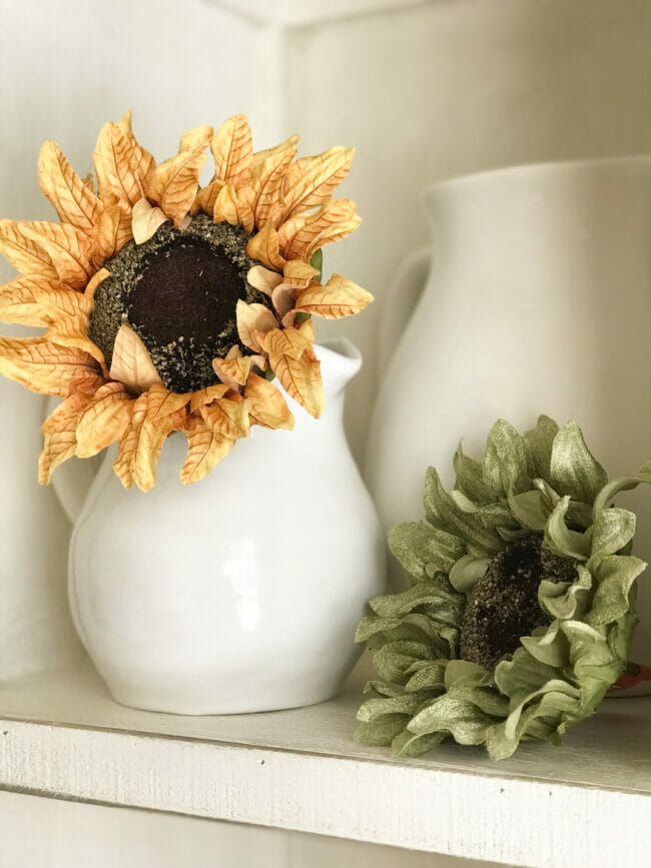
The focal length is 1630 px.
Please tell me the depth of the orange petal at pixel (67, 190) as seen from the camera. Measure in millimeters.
About 681 mm
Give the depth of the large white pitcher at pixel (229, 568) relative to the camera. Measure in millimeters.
About 668 mm
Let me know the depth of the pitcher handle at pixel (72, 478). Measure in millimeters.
About 753 mm
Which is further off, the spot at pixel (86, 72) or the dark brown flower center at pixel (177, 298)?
The spot at pixel (86, 72)
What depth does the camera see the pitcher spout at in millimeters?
About 695 mm
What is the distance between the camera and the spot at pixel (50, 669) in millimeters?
About 783 mm
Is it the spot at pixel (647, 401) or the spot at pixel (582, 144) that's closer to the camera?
The spot at pixel (647, 401)
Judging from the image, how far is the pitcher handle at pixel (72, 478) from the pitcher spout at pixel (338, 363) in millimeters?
About 144 mm
